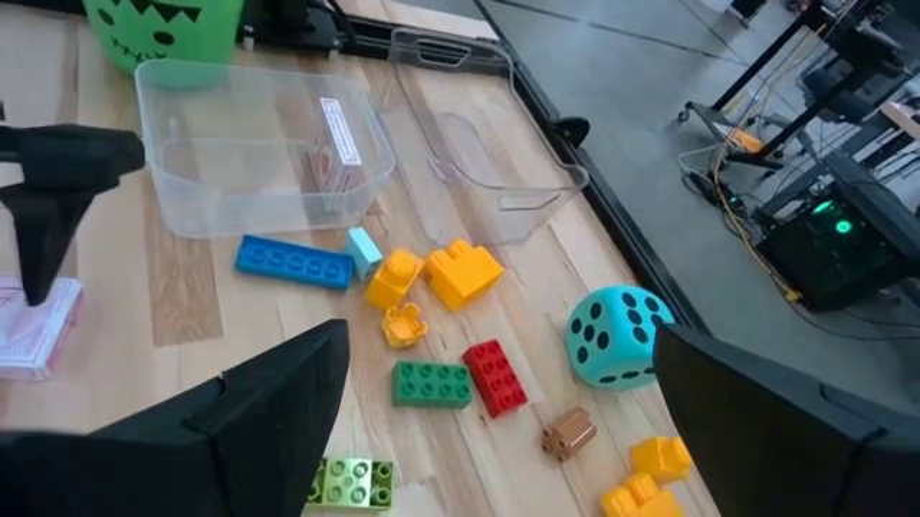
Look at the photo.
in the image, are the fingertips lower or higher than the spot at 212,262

lower

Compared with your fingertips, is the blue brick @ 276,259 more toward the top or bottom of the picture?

top

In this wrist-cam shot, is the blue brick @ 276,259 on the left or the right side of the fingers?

left

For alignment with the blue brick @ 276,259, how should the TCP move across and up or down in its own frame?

left: 172 mm, then down: 87 mm

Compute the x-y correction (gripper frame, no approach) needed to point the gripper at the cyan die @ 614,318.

right: 136 mm, then down: 151 mm

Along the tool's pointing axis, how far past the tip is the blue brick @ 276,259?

289 mm

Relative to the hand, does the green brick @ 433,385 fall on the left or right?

left

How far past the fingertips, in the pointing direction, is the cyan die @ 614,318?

300 mm

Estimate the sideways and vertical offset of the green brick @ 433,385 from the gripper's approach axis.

left: 33 mm, then down: 177 mm

